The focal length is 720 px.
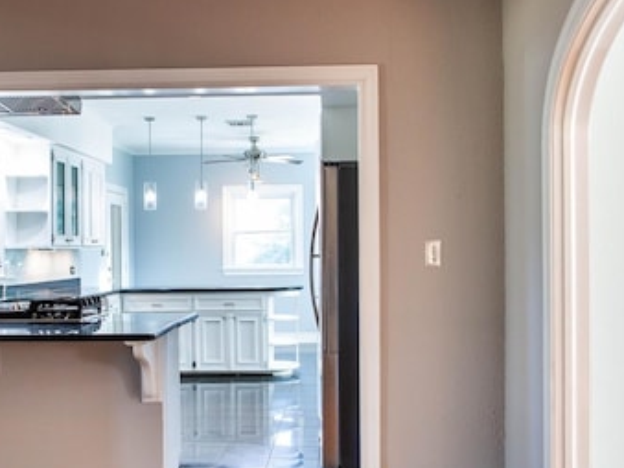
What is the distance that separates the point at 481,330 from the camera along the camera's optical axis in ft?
10.9

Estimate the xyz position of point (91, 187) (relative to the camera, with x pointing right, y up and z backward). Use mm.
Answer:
(-2111, 444, -6851)

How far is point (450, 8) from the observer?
11.0 feet

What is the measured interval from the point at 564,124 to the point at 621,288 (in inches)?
43.6

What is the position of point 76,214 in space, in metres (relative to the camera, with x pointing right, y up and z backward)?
(-2.11, 0.17, -6.42)

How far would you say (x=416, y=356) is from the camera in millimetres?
3328

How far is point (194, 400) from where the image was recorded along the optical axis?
562 centimetres

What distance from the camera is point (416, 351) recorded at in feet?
10.9

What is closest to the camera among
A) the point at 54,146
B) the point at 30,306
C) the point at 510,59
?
the point at 510,59

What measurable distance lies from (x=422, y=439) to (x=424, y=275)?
76 centimetres

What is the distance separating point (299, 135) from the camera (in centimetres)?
827

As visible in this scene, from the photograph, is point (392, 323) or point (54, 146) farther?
point (54, 146)

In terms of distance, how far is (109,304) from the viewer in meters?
6.62

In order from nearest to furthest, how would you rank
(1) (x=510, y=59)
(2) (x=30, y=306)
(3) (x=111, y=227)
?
(1) (x=510, y=59)
(2) (x=30, y=306)
(3) (x=111, y=227)

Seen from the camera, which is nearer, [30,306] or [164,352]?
[164,352]

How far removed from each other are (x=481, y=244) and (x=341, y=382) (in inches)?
43.5

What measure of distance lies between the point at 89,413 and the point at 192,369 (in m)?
3.26

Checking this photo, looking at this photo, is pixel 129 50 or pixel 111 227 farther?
pixel 111 227

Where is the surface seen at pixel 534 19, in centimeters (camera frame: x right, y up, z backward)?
(87, 83, -288)

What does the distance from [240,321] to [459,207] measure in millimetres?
3674

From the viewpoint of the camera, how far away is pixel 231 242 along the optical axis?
9.13 meters

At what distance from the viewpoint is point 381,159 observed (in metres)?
3.34

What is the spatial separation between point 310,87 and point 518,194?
106cm
